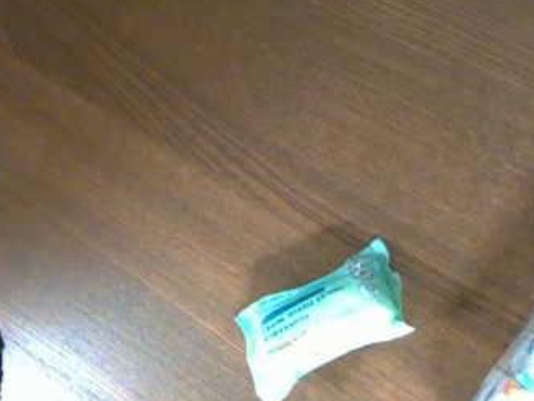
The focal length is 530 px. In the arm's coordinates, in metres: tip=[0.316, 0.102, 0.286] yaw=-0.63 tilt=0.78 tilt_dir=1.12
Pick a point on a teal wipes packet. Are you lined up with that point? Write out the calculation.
Teal wipes packet: pixel (307, 323)
Going straight down, the gripper lands at: (364, 327)
Error right in the picture: about -0.037 m
Error up in the picture: about 0.001 m
Picture right, in the arm's axes = (cos(yaw), sin(yaw)) = (cos(-0.63), sin(-0.63)) = (0.808, -0.589)
Picture up, in the arm's axes = (-sin(yaw), cos(yaw)) = (0.589, 0.808)
Move = error right * picture right + error up * picture up = -0.037 * (0.808, -0.589) + 0.001 * (0.589, 0.808) = (-0.029, 0.023) m
Goal = tip + move = (0.316, 0.102) + (-0.029, 0.023) = (0.287, 0.125) m
Length of the move = sqrt((-0.029)^2 + 0.023^2) = 0.037 m
Lined up (within 0.02 m)? 0.037 >= 0.02, so no
